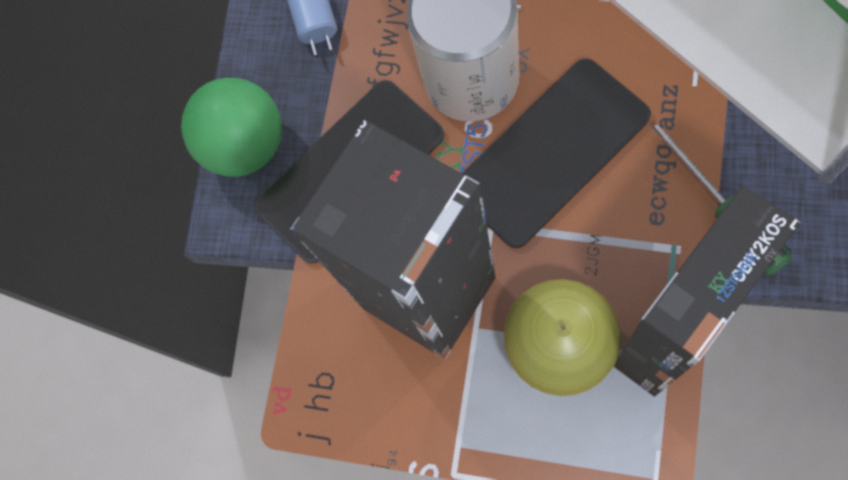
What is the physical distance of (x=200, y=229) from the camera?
71.0 cm

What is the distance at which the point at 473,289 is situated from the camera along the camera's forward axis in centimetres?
61.3

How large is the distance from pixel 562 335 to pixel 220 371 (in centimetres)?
103.6

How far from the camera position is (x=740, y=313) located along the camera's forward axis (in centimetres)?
150.4

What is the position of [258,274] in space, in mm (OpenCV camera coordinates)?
(-291, 61, 1617)

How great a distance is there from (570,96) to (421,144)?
0.118 m

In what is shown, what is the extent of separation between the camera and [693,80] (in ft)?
2.282

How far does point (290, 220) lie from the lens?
0.694 m

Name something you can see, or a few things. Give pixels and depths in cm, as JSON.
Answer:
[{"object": "ball", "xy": [231, 127], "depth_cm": 65.3}]

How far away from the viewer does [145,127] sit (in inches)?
46.43

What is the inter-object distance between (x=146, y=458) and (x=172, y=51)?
0.707 m

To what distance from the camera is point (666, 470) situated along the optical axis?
624 mm

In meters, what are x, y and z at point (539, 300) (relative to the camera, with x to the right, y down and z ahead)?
(0.075, 0.039, 0.598)

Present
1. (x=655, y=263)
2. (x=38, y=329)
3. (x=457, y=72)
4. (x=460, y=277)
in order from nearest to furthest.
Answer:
(x=460, y=277) < (x=457, y=72) < (x=655, y=263) < (x=38, y=329)

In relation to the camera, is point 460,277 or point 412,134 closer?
point 460,277

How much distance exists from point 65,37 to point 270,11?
33.9 centimetres

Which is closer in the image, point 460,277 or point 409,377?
point 460,277

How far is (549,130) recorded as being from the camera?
0.689 metres
